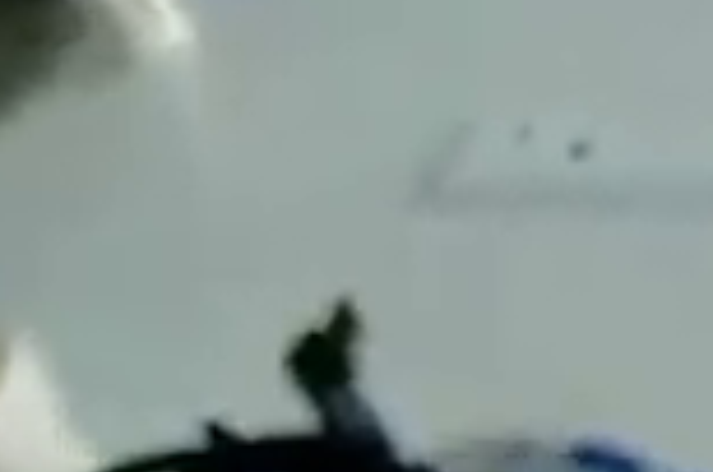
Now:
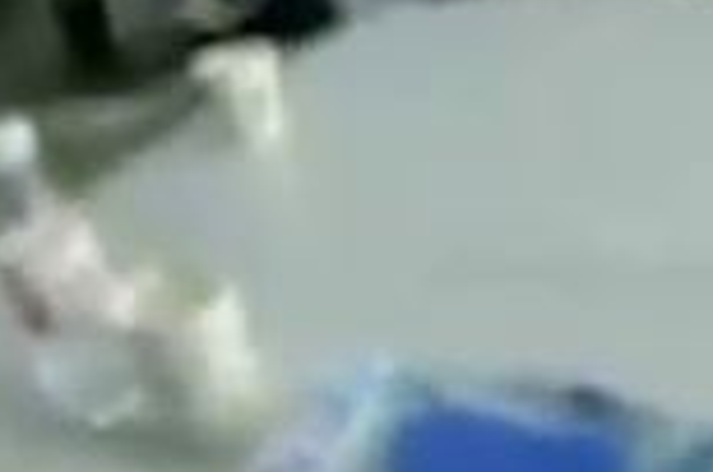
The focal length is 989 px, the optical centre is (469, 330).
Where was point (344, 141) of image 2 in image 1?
[264, 33]
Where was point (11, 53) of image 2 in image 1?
out of view
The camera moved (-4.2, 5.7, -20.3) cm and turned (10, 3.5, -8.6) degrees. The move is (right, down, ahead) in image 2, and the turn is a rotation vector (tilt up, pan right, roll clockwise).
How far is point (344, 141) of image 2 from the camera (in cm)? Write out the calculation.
In image 1: (264, 33)
Lens distortion: too large to triangulate
Depth ≈ 83.0 cm
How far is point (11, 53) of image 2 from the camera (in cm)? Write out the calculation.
In image 1: out of view, so can't triangulate
Depth ≈ 429.7 cm
